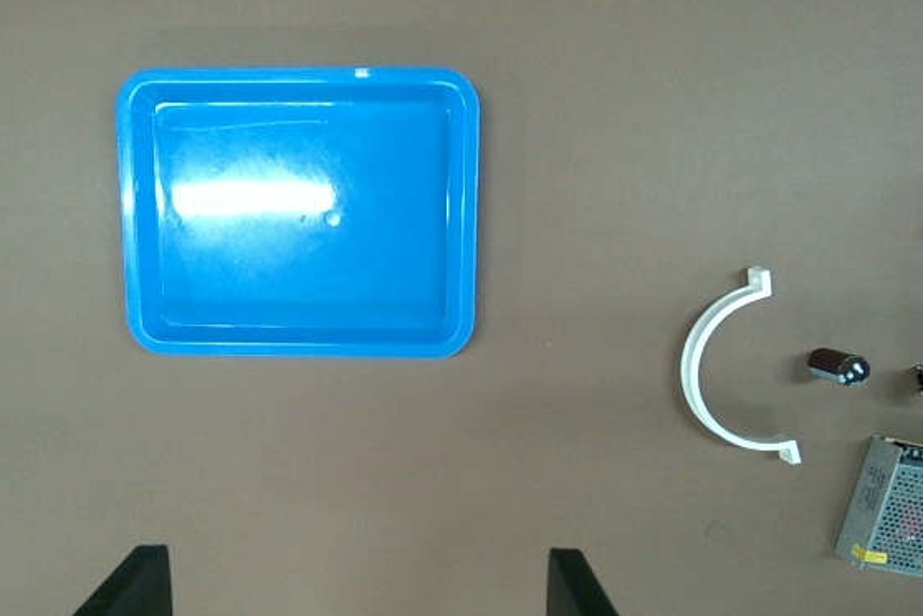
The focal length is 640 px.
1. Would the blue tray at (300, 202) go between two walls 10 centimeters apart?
no
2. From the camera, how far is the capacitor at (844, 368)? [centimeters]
Maybe 58.7 centimeters.
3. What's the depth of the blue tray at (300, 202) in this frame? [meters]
Estimated at 0.619 meters.
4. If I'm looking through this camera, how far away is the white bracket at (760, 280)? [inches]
I'd say 23.7 inches.
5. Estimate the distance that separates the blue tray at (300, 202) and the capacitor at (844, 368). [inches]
Estimated: 20.9 inches.
